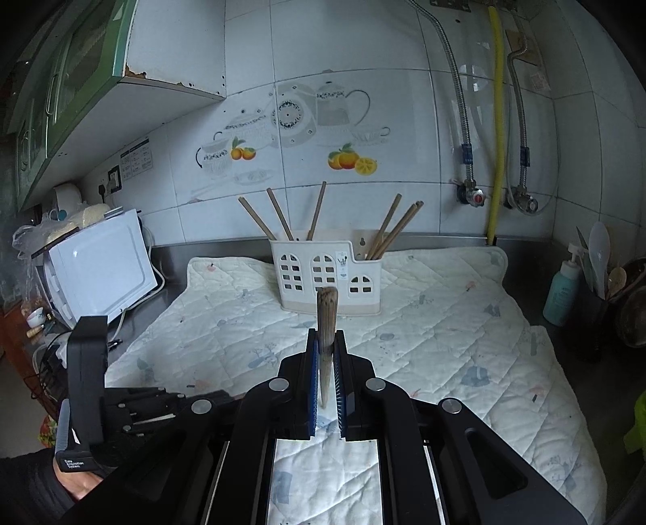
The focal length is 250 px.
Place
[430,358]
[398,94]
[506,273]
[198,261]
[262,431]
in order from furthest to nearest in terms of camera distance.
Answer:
[198,261]
[506,273]
[398,94]
[430,358]
[262,431]

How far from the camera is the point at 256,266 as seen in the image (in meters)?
0.569

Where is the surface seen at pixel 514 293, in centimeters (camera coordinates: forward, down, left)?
(43.6, 4.2, -43.5)

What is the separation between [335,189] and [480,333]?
1.288ft

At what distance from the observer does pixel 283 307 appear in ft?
1.594

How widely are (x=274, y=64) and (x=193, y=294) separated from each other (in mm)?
584

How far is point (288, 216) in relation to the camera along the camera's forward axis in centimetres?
54.4

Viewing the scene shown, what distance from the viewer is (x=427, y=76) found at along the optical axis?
13.70 inches

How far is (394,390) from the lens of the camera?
0.248 feet

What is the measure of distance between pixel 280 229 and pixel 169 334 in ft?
1.108

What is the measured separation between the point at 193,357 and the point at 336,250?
0.301m

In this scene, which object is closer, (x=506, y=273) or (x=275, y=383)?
(x=275, y=383)

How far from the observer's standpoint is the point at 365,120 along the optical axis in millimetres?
422

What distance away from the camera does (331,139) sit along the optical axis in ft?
1.484

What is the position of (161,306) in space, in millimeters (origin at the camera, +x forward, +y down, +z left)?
(559, 84, 425)

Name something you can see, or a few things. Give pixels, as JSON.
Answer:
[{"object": "teal bottle", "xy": [564, 291]}, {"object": "white appliance", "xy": [101, 265]}]

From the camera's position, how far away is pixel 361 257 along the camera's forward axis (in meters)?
0.446

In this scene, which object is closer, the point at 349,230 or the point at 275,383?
the point at 275,383
